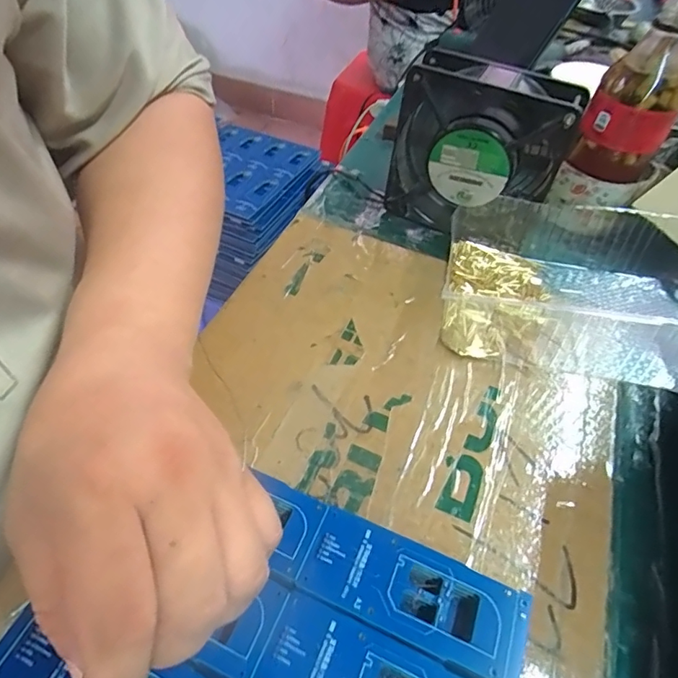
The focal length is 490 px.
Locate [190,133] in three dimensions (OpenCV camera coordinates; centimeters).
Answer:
(-9.2, -12.7, 29.9)

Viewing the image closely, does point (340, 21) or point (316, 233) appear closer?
point (316, 233)

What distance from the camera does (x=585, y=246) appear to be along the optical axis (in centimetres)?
41.2

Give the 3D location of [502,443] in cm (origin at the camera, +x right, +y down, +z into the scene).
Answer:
(9.4, 6.0, 28.4)

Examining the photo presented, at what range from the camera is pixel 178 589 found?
0.15 metres

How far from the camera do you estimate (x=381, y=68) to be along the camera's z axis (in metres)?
1.16

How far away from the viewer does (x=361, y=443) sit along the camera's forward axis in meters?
0.28

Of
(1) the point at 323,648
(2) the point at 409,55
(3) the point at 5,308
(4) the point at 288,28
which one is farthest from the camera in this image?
(4) the point at 288,28

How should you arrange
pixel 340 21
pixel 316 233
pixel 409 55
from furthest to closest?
pixel 340 21, pixel 409 55, pixel 316 233

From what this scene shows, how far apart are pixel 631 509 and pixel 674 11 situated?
1.062 ft

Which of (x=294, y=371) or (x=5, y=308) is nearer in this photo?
(x=5, y=308)

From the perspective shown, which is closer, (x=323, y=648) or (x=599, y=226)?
(x=323, y=648)

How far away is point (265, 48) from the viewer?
5.122 ft

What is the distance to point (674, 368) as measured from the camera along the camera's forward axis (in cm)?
32.0

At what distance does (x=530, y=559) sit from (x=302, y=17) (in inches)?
59.09

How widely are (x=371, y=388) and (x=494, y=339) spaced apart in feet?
0.31

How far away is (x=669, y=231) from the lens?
0.36 meters

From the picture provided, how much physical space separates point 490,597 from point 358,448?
97 millimetres

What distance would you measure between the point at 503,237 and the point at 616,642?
28.0 cm

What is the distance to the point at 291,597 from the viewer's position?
0.681 feet

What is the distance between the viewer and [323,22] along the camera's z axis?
1.29m

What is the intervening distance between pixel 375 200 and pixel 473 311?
0.495ft

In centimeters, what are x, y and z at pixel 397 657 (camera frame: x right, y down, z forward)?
(2.3, 12.8, 19.7)
